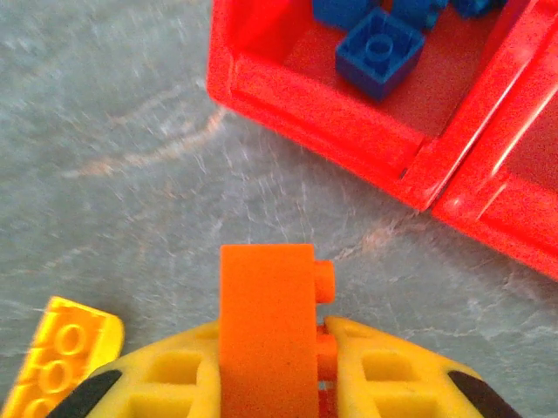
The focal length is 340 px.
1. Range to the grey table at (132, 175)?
199mm
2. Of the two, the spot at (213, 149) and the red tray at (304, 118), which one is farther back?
the spot at (213, 149)
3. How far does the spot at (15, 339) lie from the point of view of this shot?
181mm
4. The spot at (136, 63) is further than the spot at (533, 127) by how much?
53mm
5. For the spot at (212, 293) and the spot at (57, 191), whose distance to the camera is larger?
the spot at (57, 191)
